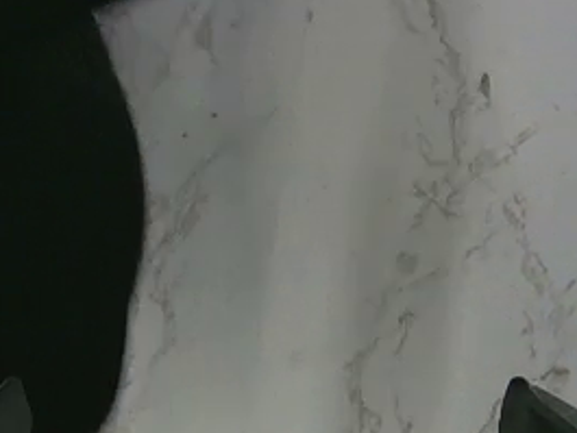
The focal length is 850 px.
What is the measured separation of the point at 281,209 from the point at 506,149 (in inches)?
5.09

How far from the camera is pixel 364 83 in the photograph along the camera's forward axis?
1.646 ft

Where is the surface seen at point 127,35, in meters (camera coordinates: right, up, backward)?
(-0.109, 0.121, -0.585)

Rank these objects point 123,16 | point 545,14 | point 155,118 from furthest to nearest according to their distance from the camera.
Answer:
point 123,16, point 155,118, point 545,14

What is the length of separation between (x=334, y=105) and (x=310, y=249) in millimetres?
88

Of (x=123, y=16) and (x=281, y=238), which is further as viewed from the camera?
(x=123, y=16)

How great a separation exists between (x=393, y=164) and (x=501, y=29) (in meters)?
0.095

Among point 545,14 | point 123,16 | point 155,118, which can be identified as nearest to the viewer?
point 545,14

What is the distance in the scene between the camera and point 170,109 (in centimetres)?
55.1

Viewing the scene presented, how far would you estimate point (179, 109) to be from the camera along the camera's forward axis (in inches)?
21.56

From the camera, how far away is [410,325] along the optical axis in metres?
0.443

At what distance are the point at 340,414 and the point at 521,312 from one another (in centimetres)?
10.7

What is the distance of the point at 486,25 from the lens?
0.485 m

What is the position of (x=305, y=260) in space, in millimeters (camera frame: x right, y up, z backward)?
(10, -25, -479)

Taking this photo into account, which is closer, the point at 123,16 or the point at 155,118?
the point at 155,118

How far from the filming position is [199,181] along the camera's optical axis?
0.524 m

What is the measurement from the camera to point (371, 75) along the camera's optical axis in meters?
0.501

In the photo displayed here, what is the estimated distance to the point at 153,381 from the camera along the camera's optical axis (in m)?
0.491

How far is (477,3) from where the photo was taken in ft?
1.610

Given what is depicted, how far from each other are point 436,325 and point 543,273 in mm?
59

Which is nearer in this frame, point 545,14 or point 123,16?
point 545,14

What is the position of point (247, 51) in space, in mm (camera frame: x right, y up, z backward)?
(-26, 103, -543)

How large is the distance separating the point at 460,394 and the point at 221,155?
0.206 meters
